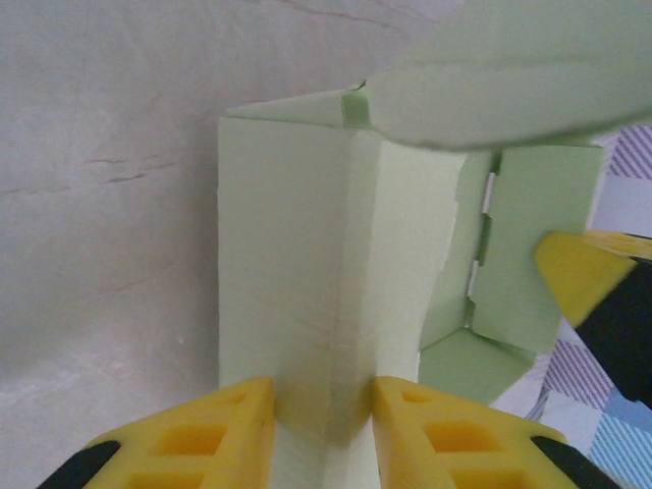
Prompt: Checking: how far is the surface at (460, 360) from my camera right now? Round it. Reply in plain English.
Response: 19 cm.

Prompt: Checking: how far is the surface at (172, 394) from my camera right now? Round it. Reply in plain English.
Response: 12 cm.

Prompt: Checking: how far is the surface at (92, 161) from my camera right now? Round it. Reply in plain English.
Response: 9 cm.

